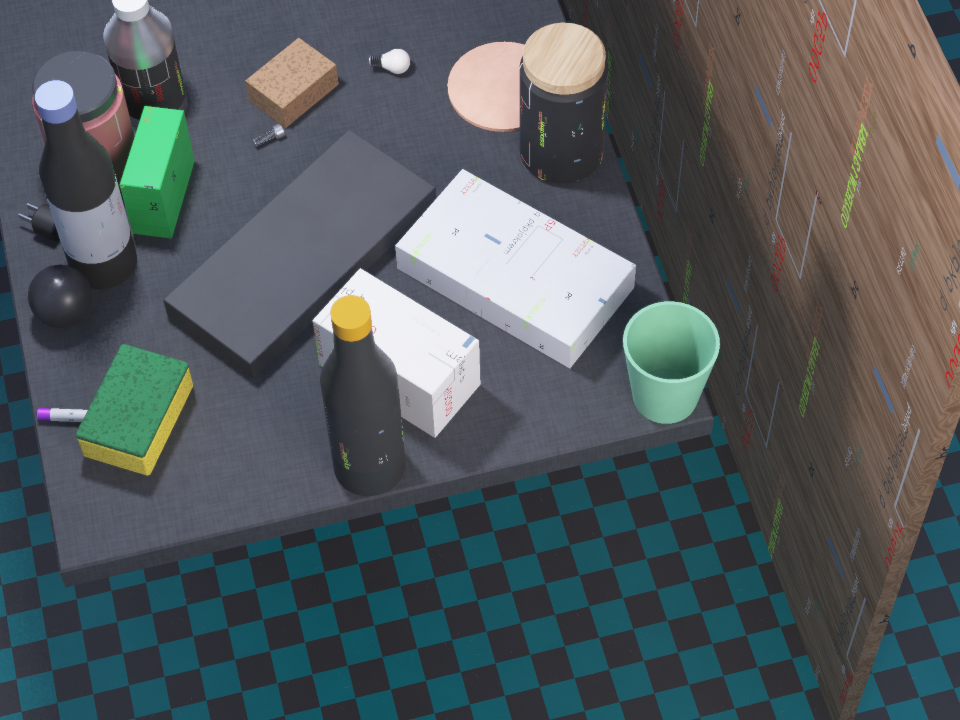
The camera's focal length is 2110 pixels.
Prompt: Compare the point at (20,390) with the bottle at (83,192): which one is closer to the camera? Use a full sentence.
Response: Looking at the point at (20,390) and the bottle at (83,192), what sits nearer the lens is the bottle at (83,192).

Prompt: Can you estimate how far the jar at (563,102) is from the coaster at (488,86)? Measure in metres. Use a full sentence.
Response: A straight line from the coaster at (488,86) to the jar at (563,102) would be 0.18 m long.

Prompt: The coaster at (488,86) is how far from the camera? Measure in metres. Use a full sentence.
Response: The coaster at (488,86) appears at a camera distance of 1.95 m.

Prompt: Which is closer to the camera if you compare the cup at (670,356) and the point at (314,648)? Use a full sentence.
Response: Of the cup at (670,356) and the point at (314,648), the camera is closer to the cup at (670,356).

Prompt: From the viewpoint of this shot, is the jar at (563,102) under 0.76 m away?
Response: no

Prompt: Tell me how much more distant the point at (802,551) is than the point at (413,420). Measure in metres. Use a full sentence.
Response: Along the optical axis, the point at (802,551) is offset behind the point at (413,420) by 0.67 m.

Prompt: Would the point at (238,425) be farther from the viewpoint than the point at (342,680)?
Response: no

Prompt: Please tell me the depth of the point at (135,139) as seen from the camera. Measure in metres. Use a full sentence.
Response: The range from the camera to the point at (135,139) is 1.84 m.

